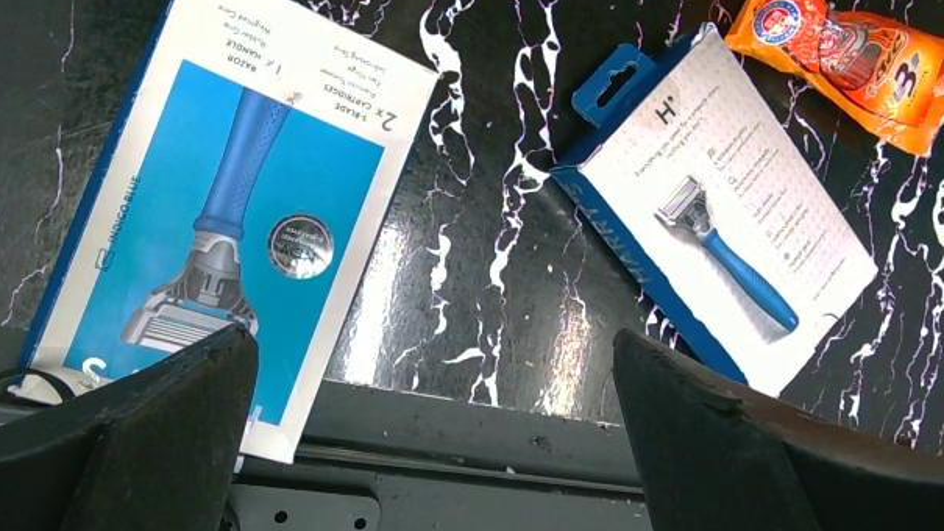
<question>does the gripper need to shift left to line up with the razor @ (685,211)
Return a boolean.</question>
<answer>false</answer>
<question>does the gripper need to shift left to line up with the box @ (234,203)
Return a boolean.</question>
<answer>true</answer>
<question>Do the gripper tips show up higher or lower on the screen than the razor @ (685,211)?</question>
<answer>lower</answer>
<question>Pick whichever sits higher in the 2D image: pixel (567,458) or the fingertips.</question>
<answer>the fingertips</answer>
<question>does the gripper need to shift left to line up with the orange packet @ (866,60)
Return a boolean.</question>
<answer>false</answer>
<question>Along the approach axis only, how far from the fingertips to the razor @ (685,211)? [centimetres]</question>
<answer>about 14.9 cm</answer>
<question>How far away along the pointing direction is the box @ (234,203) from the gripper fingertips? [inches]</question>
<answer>about 4.1 in</answer>
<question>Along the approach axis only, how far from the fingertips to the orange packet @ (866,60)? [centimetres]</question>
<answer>about 24.0 cm</answer>
